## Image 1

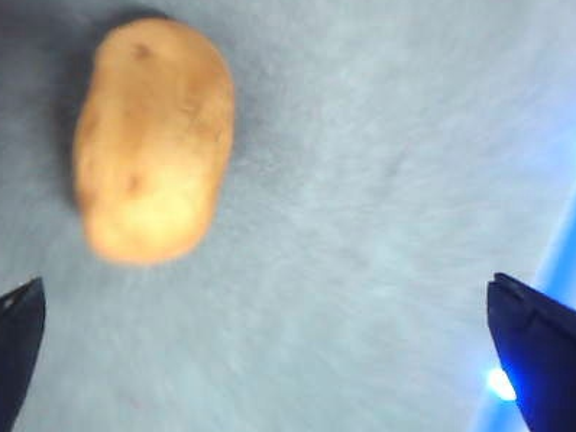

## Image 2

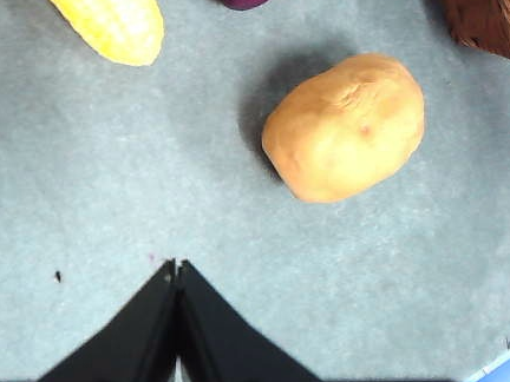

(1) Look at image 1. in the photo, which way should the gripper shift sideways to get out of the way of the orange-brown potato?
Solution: Right
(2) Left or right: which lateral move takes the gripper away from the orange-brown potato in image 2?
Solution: Left
